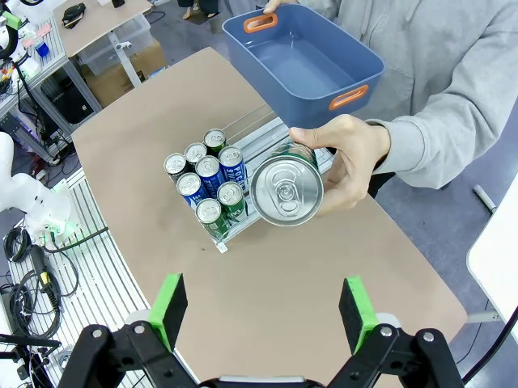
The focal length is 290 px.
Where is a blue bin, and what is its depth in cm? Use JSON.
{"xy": [313, 73], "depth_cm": 56.2}
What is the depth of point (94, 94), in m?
1.735
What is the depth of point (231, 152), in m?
0.608
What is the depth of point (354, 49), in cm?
49.7
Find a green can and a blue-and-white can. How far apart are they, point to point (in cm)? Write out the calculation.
Green can: pixel (231, 197), depth: about 56.9 cm
Blue-and-white can: pixel (231, 157), depth: about 60.4 cm
Offset across the image: about 8.5 cm
Depth offset = 60.4 - 56.9 = 3.5 cm
Total distance = sqrt(offset across the image^2 + depth offset^2) = sqrt(8.5^2 + 3.5^2) = 9.2 cm
